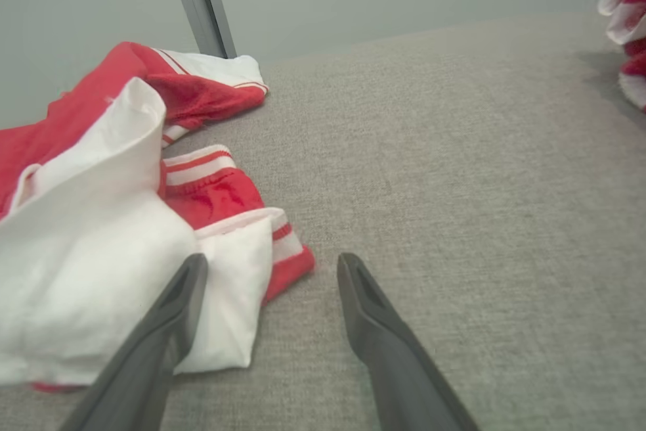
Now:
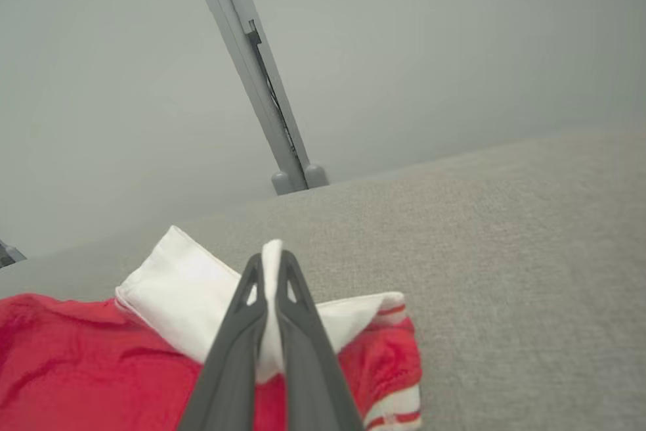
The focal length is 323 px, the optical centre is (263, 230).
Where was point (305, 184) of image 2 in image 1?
hidden
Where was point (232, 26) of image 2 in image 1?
out of view
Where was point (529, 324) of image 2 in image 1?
[443, 116]
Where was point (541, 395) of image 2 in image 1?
[452, 154]
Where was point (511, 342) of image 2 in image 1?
[428, 127]
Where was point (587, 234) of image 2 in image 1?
[490, 65]
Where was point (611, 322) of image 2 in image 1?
[507, 110]
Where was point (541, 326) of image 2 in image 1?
[452, 116]
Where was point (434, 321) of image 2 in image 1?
[363, 123]
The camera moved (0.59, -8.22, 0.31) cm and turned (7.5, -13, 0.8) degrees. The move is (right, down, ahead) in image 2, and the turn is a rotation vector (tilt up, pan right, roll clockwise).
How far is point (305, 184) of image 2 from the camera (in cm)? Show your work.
Same point in image 1: hidden, so can't triangulate
Estimated depth ~ 68.9 cm
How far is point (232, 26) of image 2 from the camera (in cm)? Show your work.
Same point in image 1: out of view, so can't triangulate
Estimated depth ~ 52.1 cm
